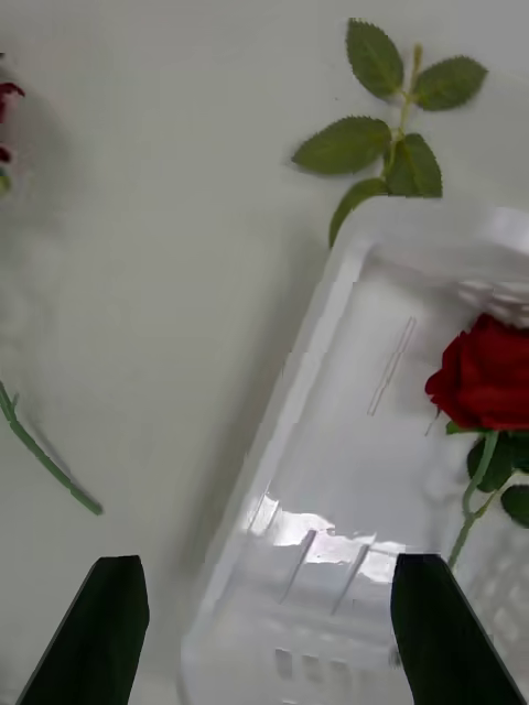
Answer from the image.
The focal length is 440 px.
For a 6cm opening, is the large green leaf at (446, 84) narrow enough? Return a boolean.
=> True
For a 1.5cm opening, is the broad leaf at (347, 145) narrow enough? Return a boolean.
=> False
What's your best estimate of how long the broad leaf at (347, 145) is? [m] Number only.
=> 0.054
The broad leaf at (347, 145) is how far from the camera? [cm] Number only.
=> 26.8
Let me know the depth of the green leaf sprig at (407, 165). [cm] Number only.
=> 27.3
